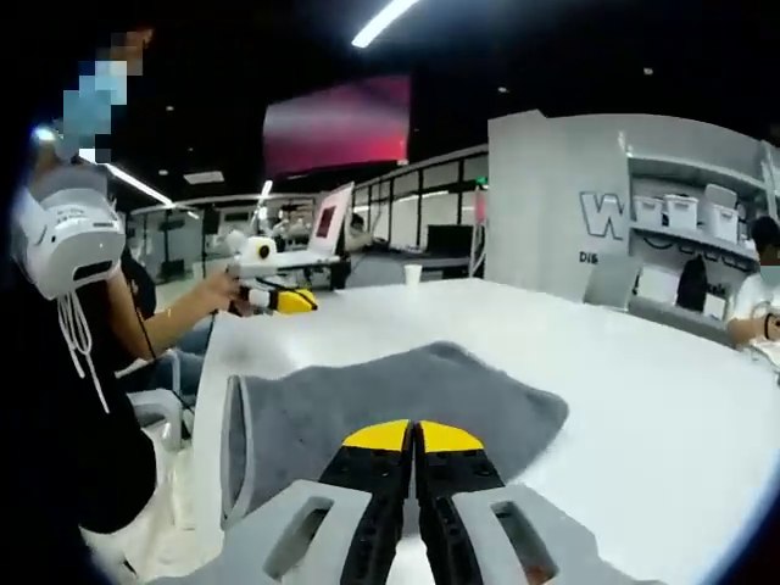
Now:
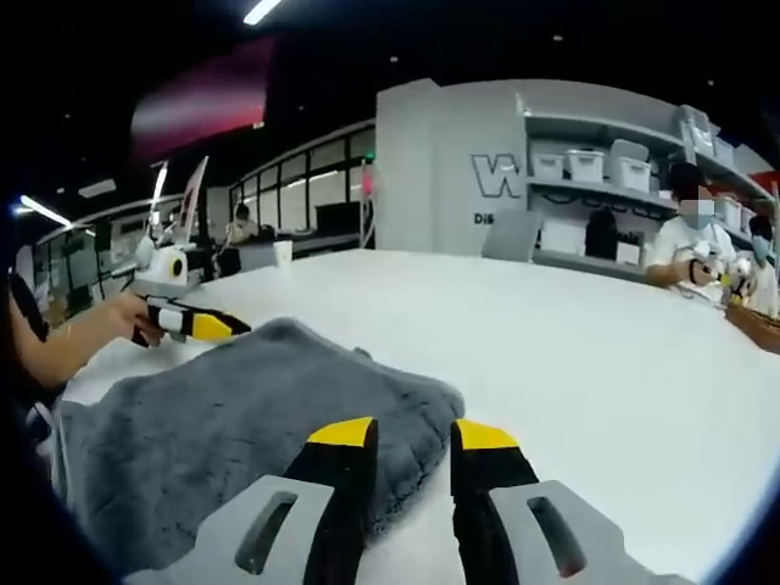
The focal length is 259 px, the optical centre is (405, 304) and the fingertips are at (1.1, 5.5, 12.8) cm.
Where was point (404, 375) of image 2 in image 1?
[540, 393]
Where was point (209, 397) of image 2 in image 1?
[384, 388]
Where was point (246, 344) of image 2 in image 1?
[419, 356]
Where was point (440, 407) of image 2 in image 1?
[557, 421]
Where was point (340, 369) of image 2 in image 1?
[494, 383]
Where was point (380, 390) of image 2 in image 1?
[520, 402]
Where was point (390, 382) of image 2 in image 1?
[530, 397]
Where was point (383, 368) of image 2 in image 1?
[525, 386]
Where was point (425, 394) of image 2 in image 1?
[552, 409]
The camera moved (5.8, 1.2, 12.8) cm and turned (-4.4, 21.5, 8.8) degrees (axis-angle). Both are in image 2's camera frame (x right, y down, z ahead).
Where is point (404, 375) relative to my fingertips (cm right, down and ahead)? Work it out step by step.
Match in image 1: (540, 393)
Lens distortion: too large to triangulate
Depth by eye ≈ 18.3 cm
Right of the camera ≈ -0.1 cm
Down from the camera ≈ 5.2 cm
From the fingertips = (right, down, depth) − fingertips = (-0.1, 5.2, 18.3) − (1.1, 5.5, 12.8) = (-1.2, -0.3, 5.5) cm
If I closed now, would that point be between the fingertips? no
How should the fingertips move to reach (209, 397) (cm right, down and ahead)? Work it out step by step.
Match in image 1: (384, 388)
Lens distortion: too large to triangulate
Depth by eye ≈ 14.8 cm
Right of the camera ≈ -15.3 cm
Down from the camera ≈ 7.2 cm
From the fingertips = (right, down, depth) − fingertips = (-15.3, 7.2, 14.8) − (1.1, 5.5, 12.8) = (-16.4, 1.7, 2.0) cm
If I closed now, would that point be between the fingertips? no
